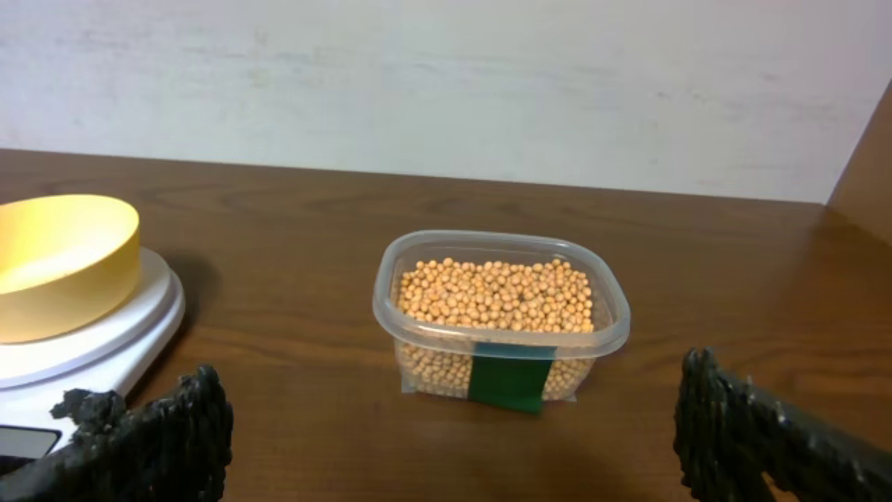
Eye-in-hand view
- remaining stroke from the jaw tips to the pale-yellow bowl at (70, 234): 23.0cm
- Euclidean distance to the scale at (98, 357) from fingertips: 27.7cm
- L/R of the pale-yellow bowl at (70, 234) w.r.t. gripper: Left
